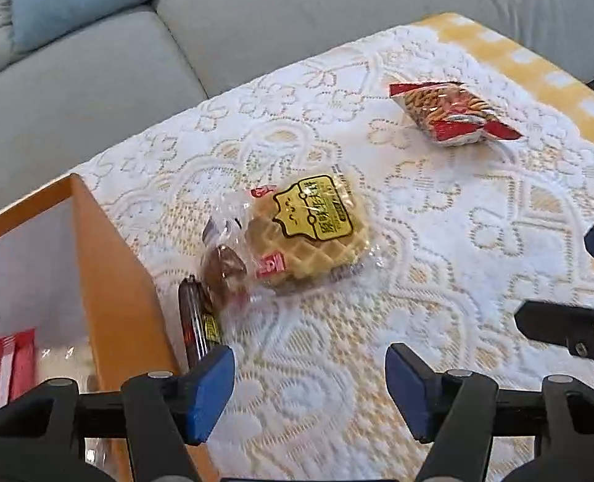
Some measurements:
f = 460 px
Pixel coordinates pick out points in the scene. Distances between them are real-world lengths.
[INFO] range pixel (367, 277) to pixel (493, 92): 253 millimetres
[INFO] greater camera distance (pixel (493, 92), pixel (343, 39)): pixel (343, 39)
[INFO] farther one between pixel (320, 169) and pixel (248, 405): pixel (320, 169)
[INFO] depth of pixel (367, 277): 318 millimetres
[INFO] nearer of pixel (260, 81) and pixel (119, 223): pixel (119, 223)
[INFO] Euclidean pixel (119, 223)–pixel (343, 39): 364 millimetres
